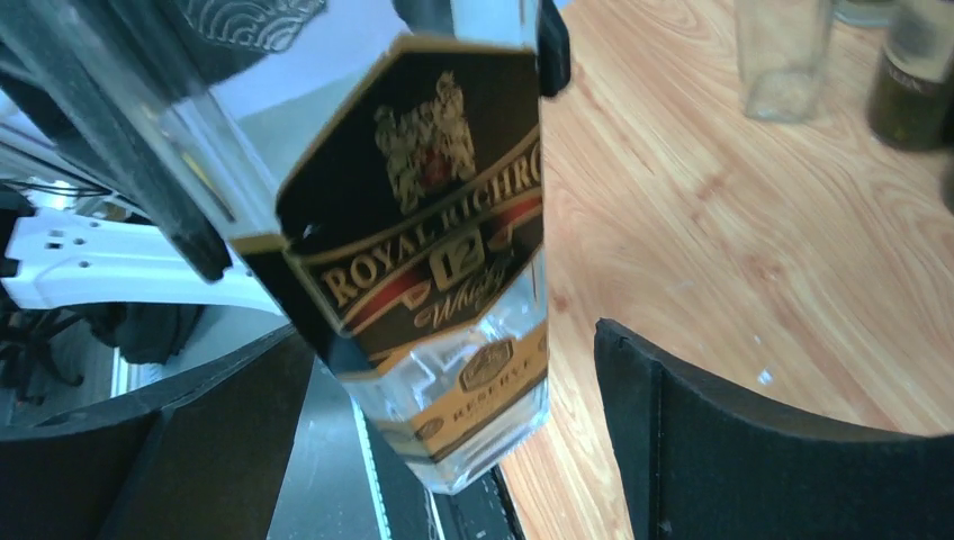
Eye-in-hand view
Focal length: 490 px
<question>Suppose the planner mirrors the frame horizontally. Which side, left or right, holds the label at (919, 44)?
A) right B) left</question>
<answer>B) left</answer>
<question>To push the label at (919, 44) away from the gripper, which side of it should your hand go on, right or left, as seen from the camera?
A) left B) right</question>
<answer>A) left</answer>
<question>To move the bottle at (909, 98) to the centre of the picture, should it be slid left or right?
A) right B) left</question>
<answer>B) left</answer>
